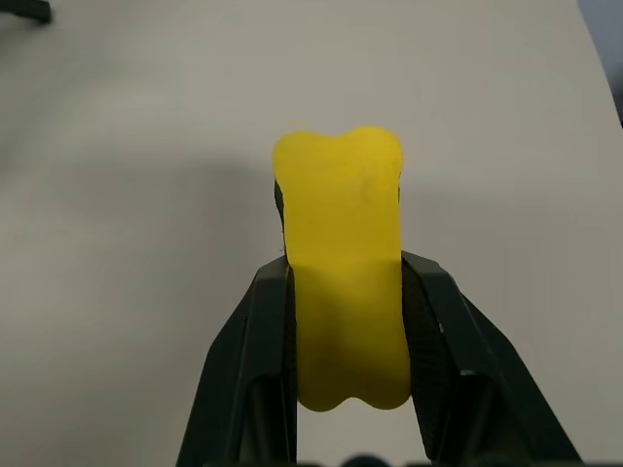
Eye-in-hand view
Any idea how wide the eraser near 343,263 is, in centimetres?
The physical width of the eraser near 343,263 comes out to 2.4 centimetres.
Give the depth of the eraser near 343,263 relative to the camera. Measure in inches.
In this image, the depth of the eraser near 343,263 is roughly 3.4 inches.
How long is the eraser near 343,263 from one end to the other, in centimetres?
The longest measurement of the eraser near 343,263 is around 6.2 centimetres.
